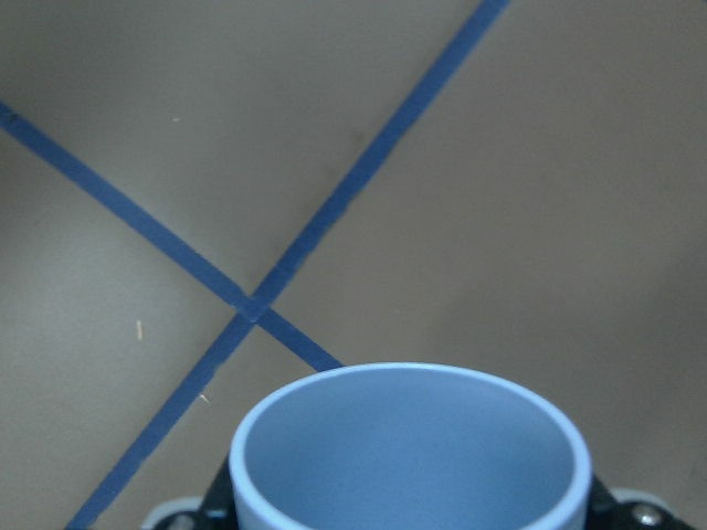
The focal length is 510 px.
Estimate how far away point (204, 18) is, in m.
0.228
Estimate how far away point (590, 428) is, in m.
0.237
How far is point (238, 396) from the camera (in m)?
0.237
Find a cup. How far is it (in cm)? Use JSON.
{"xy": [387, 446], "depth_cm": 15.4}
